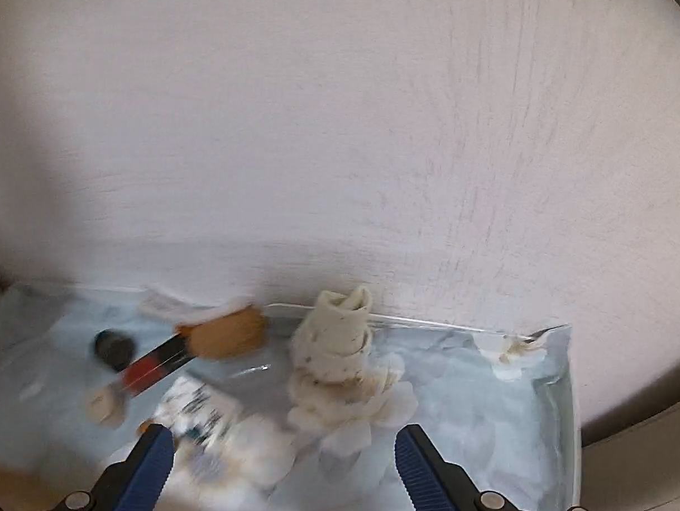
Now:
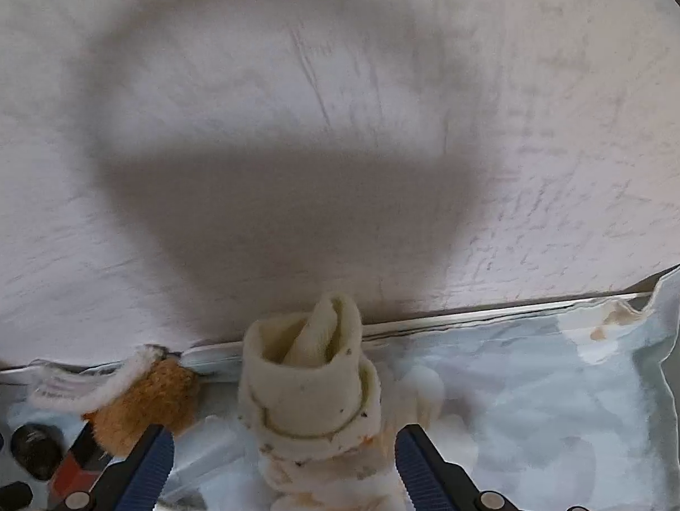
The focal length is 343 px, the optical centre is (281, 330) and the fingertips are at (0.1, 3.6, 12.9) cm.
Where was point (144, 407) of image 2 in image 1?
[227, 332]
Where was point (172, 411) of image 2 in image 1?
[243, 339]
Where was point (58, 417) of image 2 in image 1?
[149, 327]
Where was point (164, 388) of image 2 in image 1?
[244, 324]
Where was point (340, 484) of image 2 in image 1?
[334, 404]
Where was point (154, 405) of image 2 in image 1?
[235, 332]
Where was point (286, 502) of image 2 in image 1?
[299, 410]
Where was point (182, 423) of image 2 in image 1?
[245, 349]
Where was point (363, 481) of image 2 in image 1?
[348, 405]
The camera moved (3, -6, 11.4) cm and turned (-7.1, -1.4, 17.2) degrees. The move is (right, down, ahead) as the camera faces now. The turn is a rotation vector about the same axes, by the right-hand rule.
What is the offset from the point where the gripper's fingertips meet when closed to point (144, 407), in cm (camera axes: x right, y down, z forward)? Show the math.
In image 1: (227, 332)
Lens distortion: small
Corrected for the turn = (227, 332) rotated by (7.1, 1.4, -17.2) degrees = (232, 305)
Disparity in y = 305 - 407 = -102 px
Pixels from centre = 305 - 330 = -25 px
Depth = (focal length * move down - pixels from centre * move ahead) / disparity = (343 * (-6) - (-25) * 11.4) / (-102) = (-2058 - (-285)) / (-102) = -1773 / (-102) = 17.4 cm
Right of the camera ≈ -7.6 cm
Down from the camera ≈ 4.3 cm
From the fingertips = (right, down, depth) - fingertips = (-7.6, 4.3, 17.4) - (0.1, 3.6, 12.9) = (-7.7, 0.7, 4.5) cm
Between the fingers? no
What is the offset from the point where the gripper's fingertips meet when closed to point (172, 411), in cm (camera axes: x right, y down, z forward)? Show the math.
In image 1: (243, 339)
Lens distortion: small
Corrected for the turn = (243, 339) rotated by (7.1, 1.4, -17.2) degrees = (249, 307)
Disparity in y = 307 - 411 = -104 px
Pixels from centre = 307 - 330 = -23 px
Depth = (focal length * move down - pixels from centre * move ahead) / disparity = (343 * (-6) - (-23) * 11.4) / (-104) = (-2058 - (-262.2)) / (-104) = -1795.8 / (-104) = 17.3 cm
Right of the camera ≈ -5.8 cm
Down from the camera ≈ 4.3 cm
From the fingertips = (right, down, depth) - fingertips = (-5.8, 4.3, 17.3) - (0.1, 3.6, 12.9) = (-5.9, 0.7, 4.4) cm
Between the fingers? no
